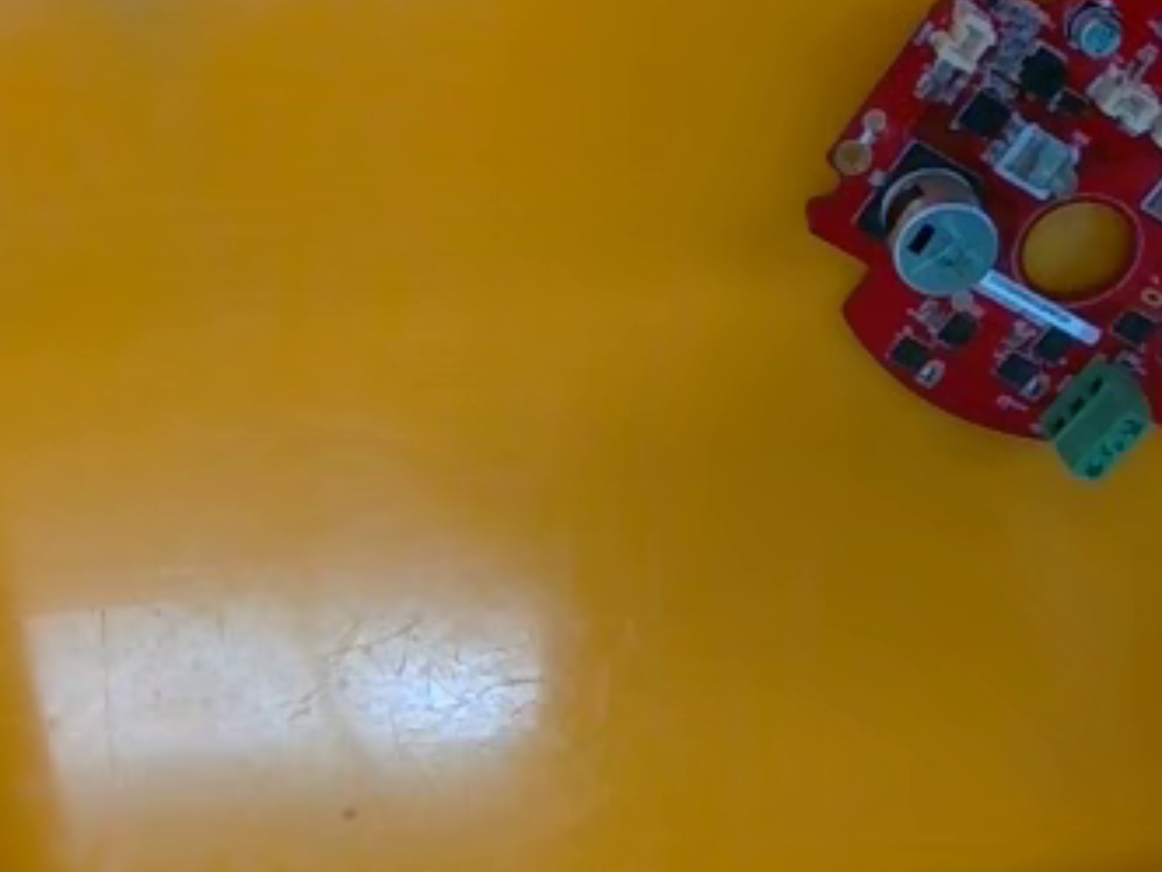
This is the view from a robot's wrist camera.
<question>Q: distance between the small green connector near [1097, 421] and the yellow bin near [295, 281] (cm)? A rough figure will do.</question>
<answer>About 14 centimeters apart.</answer>
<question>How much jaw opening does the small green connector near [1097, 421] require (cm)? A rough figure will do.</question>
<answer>About 2 centimeters.</answer>
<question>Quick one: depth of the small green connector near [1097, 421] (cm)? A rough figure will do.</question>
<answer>The small green connector near [1097, 421] sits about 24 centimeters away.</answer>
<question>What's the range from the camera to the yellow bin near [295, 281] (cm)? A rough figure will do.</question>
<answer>23 centimeters or so.</answer>
